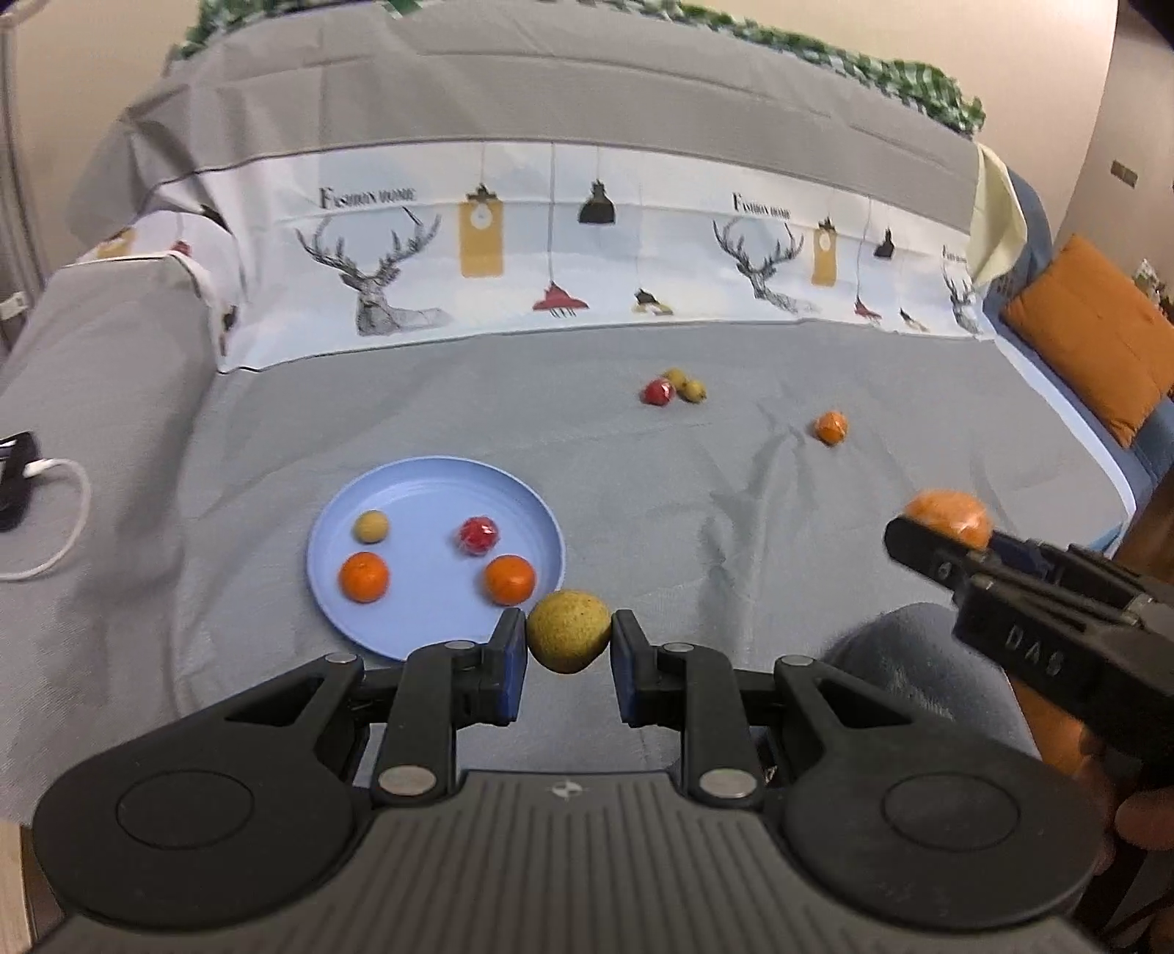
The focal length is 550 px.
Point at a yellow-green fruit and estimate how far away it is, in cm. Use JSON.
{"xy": [569, 630], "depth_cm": 13.4}
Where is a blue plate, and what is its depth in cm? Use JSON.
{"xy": [434, 624], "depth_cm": 37.9}
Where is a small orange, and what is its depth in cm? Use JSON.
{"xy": [830, 428], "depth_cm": 58.9}
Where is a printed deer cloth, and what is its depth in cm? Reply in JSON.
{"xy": [587, 243], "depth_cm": 73.2}
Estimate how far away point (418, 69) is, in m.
0.53
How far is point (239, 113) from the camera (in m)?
0.47
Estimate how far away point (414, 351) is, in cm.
61.8
